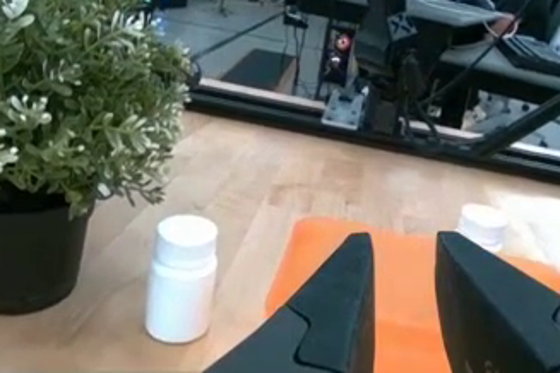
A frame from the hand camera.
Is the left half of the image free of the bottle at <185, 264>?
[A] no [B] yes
A
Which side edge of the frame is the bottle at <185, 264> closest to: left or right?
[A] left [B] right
A
